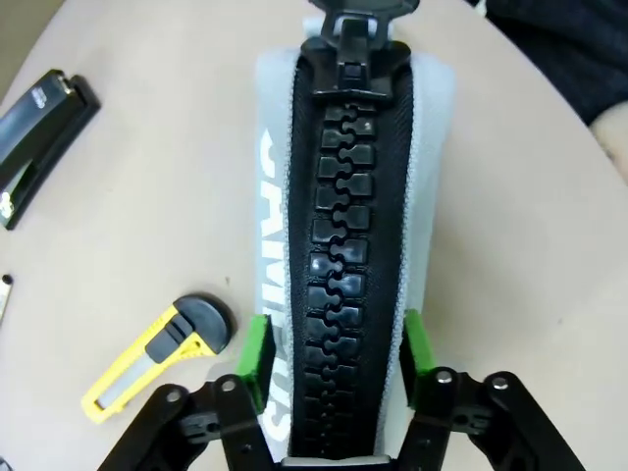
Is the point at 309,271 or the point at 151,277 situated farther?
the point at 151,277

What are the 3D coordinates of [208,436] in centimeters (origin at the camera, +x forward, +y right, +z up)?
(9.0, -3.1, -5.6)

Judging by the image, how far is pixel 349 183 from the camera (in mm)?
91

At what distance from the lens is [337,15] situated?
0.313 feet

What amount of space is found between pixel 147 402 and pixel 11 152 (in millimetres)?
163

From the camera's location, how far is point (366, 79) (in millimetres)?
89

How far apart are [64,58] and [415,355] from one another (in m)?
0.27

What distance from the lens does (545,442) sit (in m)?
0.07

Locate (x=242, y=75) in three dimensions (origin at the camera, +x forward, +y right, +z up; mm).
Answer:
(172, -38, 89)

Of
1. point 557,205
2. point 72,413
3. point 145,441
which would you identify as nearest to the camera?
point 145,441

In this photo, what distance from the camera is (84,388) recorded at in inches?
8.07

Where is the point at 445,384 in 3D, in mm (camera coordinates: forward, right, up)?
(93, 38, -41)

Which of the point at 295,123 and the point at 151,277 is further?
the point at 151,277

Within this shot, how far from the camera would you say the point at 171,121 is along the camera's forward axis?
6.97 inches

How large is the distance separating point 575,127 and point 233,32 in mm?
202

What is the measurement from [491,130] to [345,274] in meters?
0.13

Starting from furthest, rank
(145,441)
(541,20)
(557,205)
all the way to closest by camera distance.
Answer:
(541,20) > (557,205) > (145,441)

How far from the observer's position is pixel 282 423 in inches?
6.34

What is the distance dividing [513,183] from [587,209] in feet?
0.18

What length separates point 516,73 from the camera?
0.16 meters

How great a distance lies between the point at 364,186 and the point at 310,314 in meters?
0.04

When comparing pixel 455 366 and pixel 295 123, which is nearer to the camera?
pixel 295 123

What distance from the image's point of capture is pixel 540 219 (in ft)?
0.56
